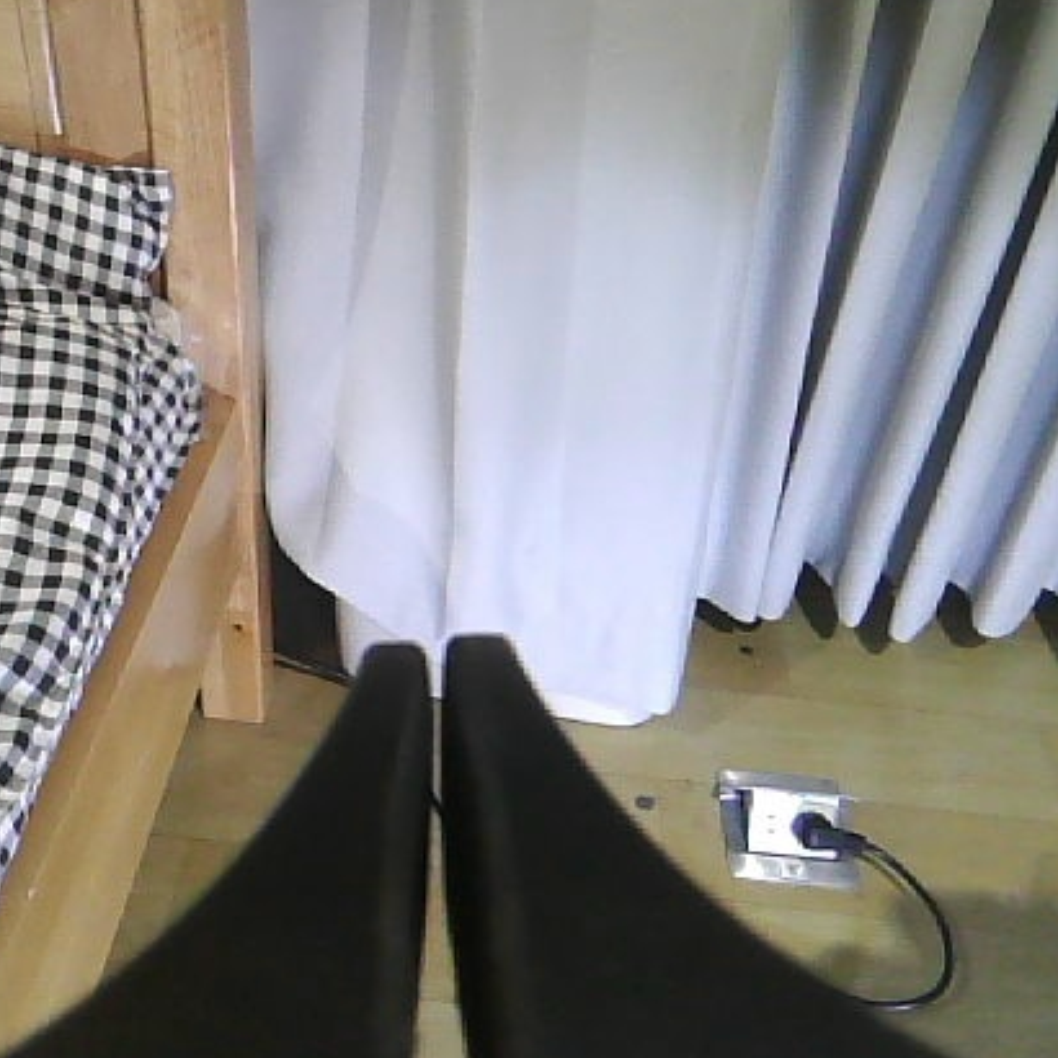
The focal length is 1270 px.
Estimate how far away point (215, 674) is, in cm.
125.6
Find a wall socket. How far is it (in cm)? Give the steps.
Position in the image: (762, 803)
Edge pixels: (782, 880), (793, 775)
Span in pixels = sqrt((793 - 782)^2 + (880 - 775)^2) = 106 px
Real span: about 10.0 cm
Depth = focal length * real span / span in pixels = 1270 * 10.0 / 106 = 119.8 cm
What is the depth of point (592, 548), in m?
1.18
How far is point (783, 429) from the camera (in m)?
1.26
